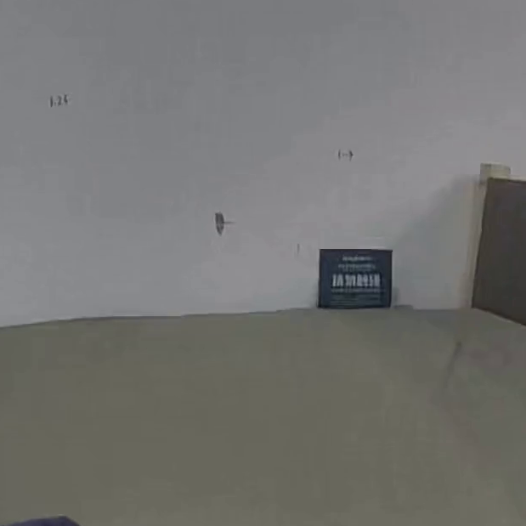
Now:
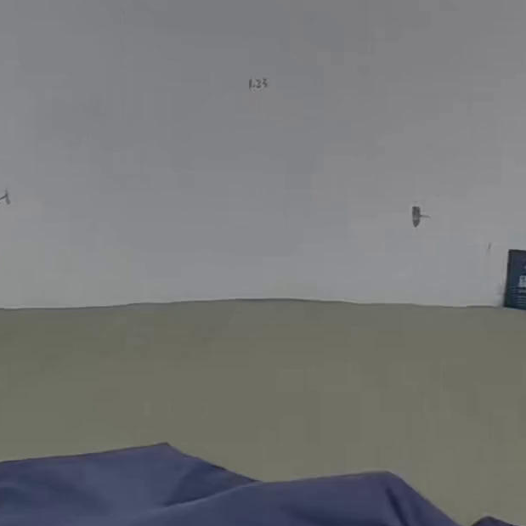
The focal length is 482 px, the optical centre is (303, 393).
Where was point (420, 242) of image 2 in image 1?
[229, 248]
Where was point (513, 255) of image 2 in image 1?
[325, 254]
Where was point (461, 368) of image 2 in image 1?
[234, 382]
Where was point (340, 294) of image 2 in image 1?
[150, 307]
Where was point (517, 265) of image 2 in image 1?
[330, 264]
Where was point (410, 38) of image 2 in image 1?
[214, 43]
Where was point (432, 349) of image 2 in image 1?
[213, 364]
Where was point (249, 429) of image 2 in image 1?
[2, 466]
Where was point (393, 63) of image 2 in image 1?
[195, 69]
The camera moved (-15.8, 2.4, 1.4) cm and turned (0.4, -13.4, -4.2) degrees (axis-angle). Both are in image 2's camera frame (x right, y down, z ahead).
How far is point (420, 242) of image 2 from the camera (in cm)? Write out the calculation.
Same point in image 1: (229, 248)
Lens distortion: too large to triangulate
Depth by eye ≈ 100.1 cm
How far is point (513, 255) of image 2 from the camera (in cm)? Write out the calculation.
Same point in image 1: (325, 254)
Lens distortion: too large to triangulate
Depth by eye ≈ 100.1 cm
